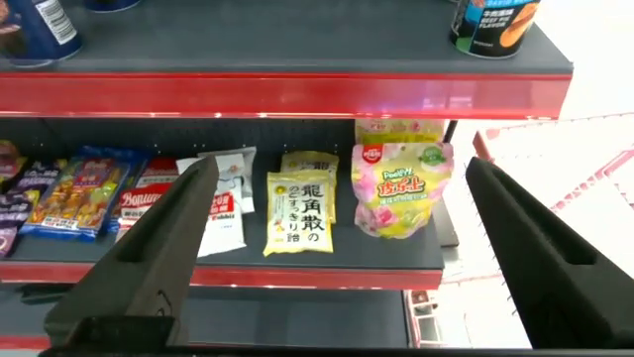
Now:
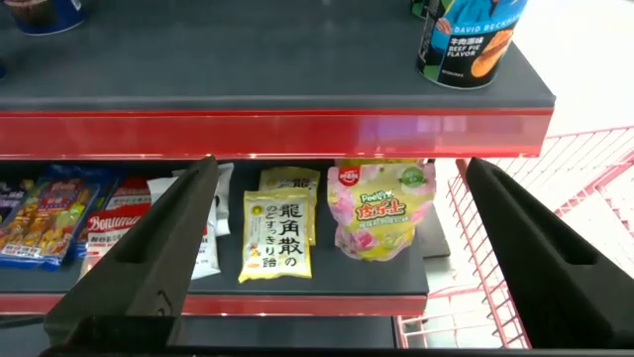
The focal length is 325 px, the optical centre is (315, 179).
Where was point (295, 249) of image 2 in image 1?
[317, 226]
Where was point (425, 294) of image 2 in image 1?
[441, 269]
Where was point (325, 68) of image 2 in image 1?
[367, 41]
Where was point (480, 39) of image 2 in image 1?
[511, 11]
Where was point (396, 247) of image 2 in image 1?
[414, 225]
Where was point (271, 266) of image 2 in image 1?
[295, 241]
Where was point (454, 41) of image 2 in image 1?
[486, 13]
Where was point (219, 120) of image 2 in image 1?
[275, 83]
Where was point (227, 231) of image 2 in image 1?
[252, 209]
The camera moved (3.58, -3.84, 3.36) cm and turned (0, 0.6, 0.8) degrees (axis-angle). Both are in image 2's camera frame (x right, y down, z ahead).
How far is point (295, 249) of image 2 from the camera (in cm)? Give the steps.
Same point in image 1: (317, 226)
Lens distortion: small
With the camera's turn undone = (317, 226) rotated by (0, -0.6, -0.8) degrees = (314, 226)
Shift in y = 226 - 249 = -23 px
Pixels from centre = 226 - 179 = 47 px
Depth = (focal length · move down - pixels from centre · move ahead) / shift = (325 · (-3.84) - 47 · 3.36) / (-23) = (-1248 - 157.92) / (-23) = -1405.92 / (-23) = 61.1 cm
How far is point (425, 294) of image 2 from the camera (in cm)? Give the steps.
Same point in image 1: (441, 269)
Lens distortion: small
With the camera's turn undone = (441, 269) rotated by (0, -0.6, -0.8) degrees = (438, 267)
Shift in y = 267 - 294 = -27 px
Pixels from centre = 267 - 179 = 88 px
Depth = (focal length · move down - pixels from centre · move ahead) / shift = (325 · (-3.84) - 88 · 3.36) / (-27) = (-1248 - 295.68) / (-27) = -1543.68 / (-27) = 57.2 cm
